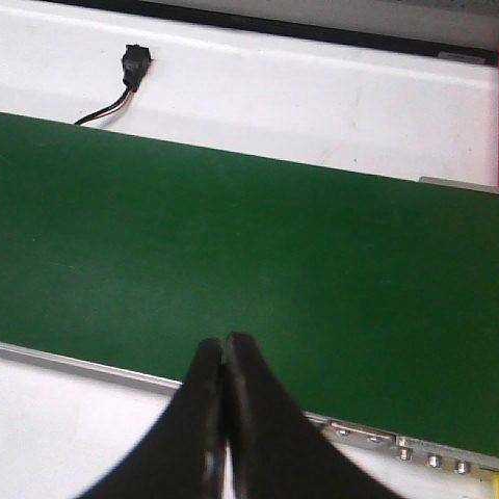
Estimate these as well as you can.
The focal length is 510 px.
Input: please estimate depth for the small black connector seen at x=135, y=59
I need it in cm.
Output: Maybe 44.0 cm.
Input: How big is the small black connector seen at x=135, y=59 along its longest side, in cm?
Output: Maybe 3.8 cm.
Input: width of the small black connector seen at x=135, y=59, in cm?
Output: Just about 2.2 cm.
